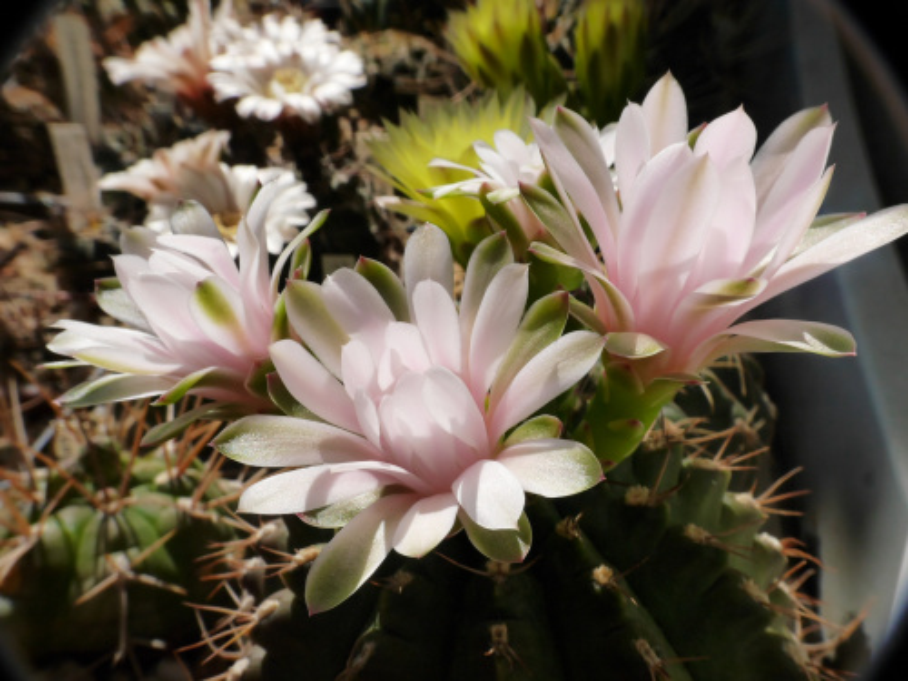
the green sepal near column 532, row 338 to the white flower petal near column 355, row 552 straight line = 40 mm.
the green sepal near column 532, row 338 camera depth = 171 mm.
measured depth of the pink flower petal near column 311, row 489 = 160 mm.
